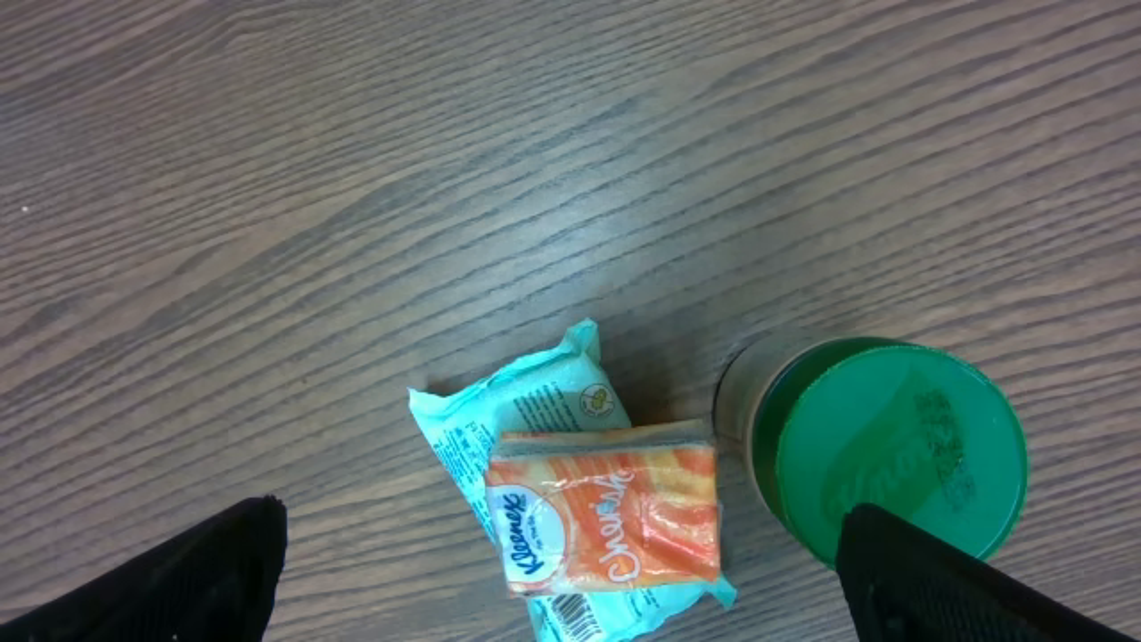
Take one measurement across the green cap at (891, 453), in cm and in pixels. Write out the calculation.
Real size ≈ 6.1 cm
Edges: (777, 460), (1024, 446)
Size in pixels = sqrt((1024 - 777)^2 + (460 - 446)^2) = 247 px
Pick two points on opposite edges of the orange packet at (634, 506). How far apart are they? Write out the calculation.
Real size ≈ 6.8 cm
Edges: (493, 516), (715, 501)
Size in pixels = sqrt((715 - 493)^2 + (516 - 501)^2) = 223 px
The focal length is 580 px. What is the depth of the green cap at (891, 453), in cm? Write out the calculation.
Depth = focal length * real size / size in pixels = 580 * 6.1 / 247 = 14.3 cm
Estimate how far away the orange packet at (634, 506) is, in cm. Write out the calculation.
Depth = focal length * real size / size in pixels = 580 * 6.8 / 223 = 17.7 cm
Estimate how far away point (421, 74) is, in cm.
24.0
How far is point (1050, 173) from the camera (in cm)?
22.5
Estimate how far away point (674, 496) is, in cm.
17.3
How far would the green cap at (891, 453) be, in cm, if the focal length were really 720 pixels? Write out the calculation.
Depth = focal length * real size / size in pixels = 720 * 6.1 / 247 = 17.8 cm
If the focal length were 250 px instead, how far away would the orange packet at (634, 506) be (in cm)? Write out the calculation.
Depth = focal length * real size / size in pixels = 250 * 6.8 / 223 = 7.6 cm
